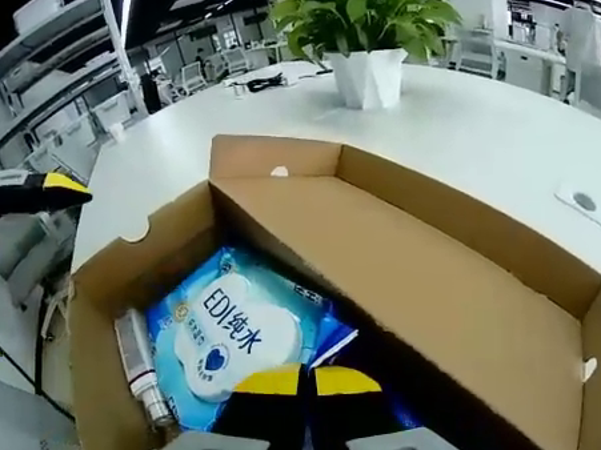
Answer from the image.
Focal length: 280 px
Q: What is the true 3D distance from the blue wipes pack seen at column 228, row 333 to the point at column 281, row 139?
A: 187 millimeters.
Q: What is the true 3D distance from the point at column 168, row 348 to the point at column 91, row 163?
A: 1119 millimeters.
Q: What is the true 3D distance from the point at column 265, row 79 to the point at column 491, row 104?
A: 735 millimeters.
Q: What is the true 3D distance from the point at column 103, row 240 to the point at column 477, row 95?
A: 859 millimeters.
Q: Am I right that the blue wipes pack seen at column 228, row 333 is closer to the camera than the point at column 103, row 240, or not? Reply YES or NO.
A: YES.
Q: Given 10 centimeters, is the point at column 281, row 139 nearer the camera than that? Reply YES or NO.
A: NO.
